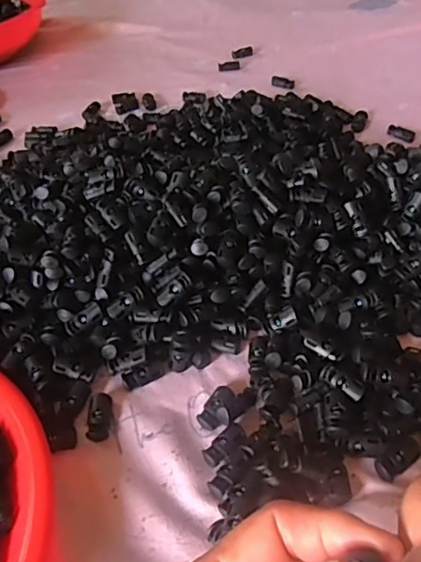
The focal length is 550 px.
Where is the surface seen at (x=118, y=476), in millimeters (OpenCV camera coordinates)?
(-53, 112, 331)

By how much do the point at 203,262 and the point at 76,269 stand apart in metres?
0.091

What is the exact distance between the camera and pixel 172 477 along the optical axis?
1.071ft

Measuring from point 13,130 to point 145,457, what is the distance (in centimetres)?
40.0

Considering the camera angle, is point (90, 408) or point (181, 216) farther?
point (181, 216)

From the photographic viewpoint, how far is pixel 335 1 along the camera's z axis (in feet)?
2.559

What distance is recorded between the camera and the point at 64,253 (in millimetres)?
395

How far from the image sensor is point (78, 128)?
22.56 inches

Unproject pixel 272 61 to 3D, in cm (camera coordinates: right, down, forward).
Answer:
(7.7, -27.1, 66.6)

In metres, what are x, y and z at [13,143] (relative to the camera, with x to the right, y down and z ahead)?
(-0.204, -0.142, 0.568)

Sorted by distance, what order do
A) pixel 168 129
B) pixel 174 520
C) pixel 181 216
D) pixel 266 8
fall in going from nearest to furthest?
pixel 174 520, pixel 181 216, pixel 168 129, pixel 266 8

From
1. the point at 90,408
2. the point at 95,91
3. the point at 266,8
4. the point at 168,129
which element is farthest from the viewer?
the point at 266,8

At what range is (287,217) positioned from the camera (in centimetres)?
40.5

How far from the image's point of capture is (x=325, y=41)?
0.698 meters

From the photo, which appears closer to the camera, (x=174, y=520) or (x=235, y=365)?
(x=174, y=520)

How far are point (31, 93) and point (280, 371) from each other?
481 mm

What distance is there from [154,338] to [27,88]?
1.455ft

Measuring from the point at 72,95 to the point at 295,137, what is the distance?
11.51 inches

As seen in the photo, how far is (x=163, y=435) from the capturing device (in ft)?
1.123

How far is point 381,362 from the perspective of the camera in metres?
0.348

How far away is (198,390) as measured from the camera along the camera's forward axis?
14.34 inches

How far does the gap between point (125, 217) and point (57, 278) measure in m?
0.066
